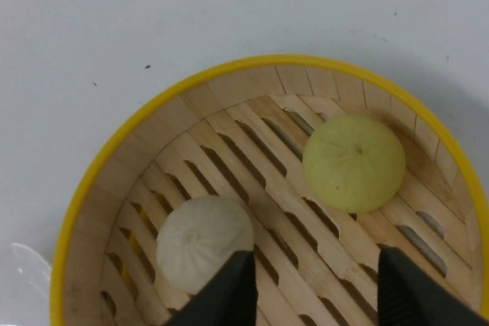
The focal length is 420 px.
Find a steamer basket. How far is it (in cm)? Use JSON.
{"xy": [213, 140], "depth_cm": 28.5}
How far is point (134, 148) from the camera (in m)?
0.26
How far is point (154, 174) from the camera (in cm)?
28.0
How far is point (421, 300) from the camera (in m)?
0.09
